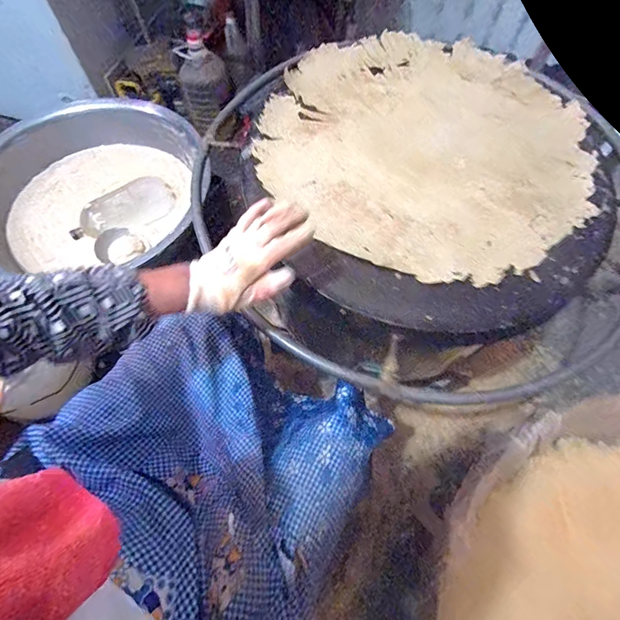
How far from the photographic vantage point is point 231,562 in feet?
1.280

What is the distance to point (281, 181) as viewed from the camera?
23.99 inches

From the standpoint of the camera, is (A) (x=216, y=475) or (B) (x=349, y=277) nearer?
(A) (x=216, y=475)

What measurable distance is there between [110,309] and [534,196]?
2.161 ft

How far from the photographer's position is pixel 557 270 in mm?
559

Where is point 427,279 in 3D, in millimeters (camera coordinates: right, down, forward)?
(174, -45, 543)

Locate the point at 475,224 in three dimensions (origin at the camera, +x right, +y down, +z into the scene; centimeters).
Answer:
(26.8, -13.8, 59.3)

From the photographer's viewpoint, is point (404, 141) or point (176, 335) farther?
point (404, 141)

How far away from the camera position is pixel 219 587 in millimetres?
373

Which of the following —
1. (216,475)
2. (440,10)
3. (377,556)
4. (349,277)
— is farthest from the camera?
(440,10)

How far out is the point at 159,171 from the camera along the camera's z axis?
2.960ft

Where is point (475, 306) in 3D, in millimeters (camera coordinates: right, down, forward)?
(238, -5, 526)

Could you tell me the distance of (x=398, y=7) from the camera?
51.75 inches

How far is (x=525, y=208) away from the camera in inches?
23.86

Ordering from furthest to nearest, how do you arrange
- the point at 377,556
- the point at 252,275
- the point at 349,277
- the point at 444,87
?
1. the point at 377,556
2. the point at 444,87
3. the point at 349,277
4. the point at 252,275

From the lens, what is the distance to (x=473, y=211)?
60.8 cm

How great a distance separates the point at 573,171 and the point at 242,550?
29.95 inches

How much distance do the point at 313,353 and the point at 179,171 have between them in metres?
0.647

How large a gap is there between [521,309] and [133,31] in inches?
64.31

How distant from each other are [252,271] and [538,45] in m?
1.601

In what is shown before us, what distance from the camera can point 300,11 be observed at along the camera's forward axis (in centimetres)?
116.6

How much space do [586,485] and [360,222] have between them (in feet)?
2.096

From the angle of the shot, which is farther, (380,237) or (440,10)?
(440,10)
